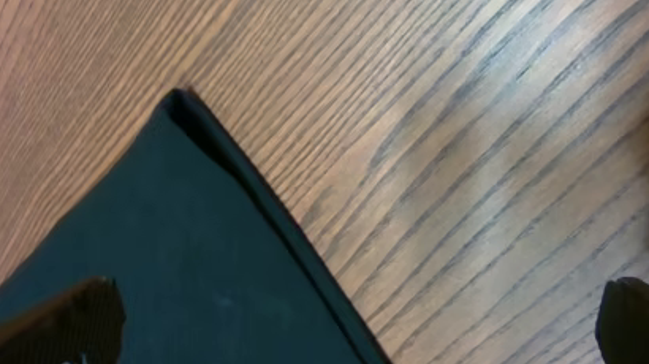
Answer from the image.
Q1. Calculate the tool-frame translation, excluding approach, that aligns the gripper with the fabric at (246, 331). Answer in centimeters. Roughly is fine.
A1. Left 6 cm, down 13 cm

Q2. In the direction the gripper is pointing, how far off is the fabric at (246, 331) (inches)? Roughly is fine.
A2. Roughly 4 in

